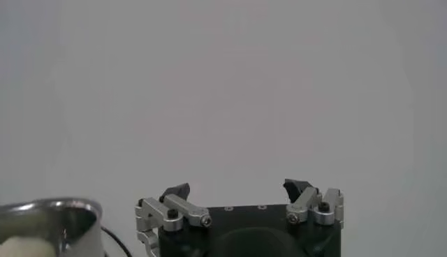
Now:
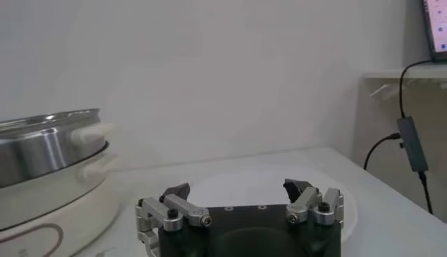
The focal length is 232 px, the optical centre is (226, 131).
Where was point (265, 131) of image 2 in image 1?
[389, 236]
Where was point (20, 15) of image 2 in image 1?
[59, 60]
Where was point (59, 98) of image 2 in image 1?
[88, 159]
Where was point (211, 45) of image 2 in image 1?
[298, 92]
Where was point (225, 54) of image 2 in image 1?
[320, 105]
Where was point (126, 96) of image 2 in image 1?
[167, 163]
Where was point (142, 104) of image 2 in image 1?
[189, 175]
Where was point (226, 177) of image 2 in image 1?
out of view
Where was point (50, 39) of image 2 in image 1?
[85, 86]
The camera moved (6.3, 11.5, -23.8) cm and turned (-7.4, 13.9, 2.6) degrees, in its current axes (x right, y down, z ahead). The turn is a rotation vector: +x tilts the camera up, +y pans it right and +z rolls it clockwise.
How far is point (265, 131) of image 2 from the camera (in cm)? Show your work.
In image 1: (389, 236)
Lens distortion: small
Corrected for the turn = (389, 236) rotated by (7.4, -13.9, -2.6) degrees = (314, 186)
Parallax in y = 186 - 131 = 55 px
Pixels from centre = 186 - 131 = 55 px
Depth = (focal length * move down - pixels from centre * move ahead) / parallax = (232 * 11.5 - 55 * (-23.8)) / 55 = (2668 - (-1309)) / 55 = 3977 / 55 = 72.3 cm
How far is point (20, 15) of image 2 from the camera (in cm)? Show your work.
In image 1: (59, 60)
Lens distortion: small
Corrected for the turn = (59, 60) rotated by (7.4, -13.9, -2.6) degrees = (-67, 13)
Parallax in x = -67 - 20 = -87 px
Pixels from centre = -67 - 226 = -293 px
Depth = (focal length * move right - pixels from centre * move ahead) / parallax = (232 * 6.3 - (-293) * (-23.8)) / (-87) = (1461.6 - 6973.4) / (-87) = -5511.8 / (-87) = 63.4 cm
